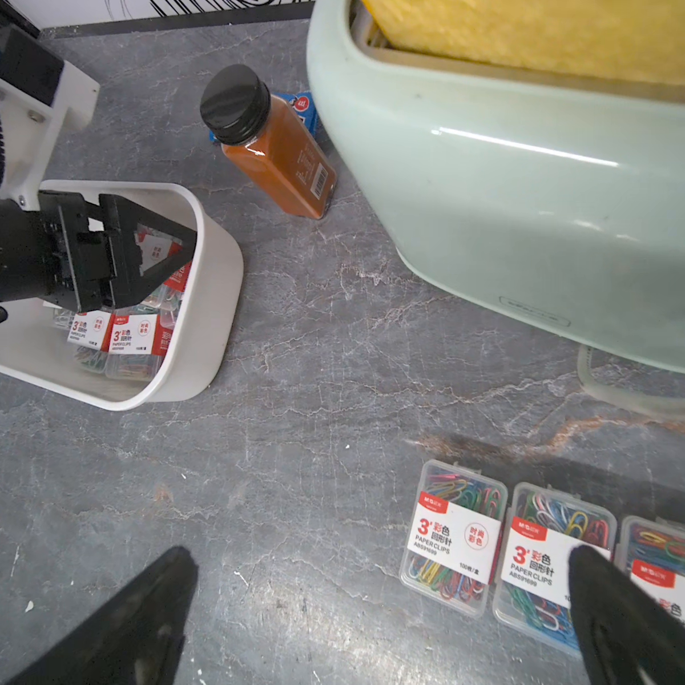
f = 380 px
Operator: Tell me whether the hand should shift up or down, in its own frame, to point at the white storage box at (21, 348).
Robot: You'd move down.
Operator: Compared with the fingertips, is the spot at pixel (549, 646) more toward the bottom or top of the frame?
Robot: The spot at pixel (549, 646) is closer to the bottom edge than the fingertips.
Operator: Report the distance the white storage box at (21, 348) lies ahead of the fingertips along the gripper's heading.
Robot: About 250 millimetres, forward only.
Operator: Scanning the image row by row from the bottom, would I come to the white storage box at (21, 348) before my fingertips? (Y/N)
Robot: N.
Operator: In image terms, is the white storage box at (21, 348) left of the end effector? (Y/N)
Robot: Y
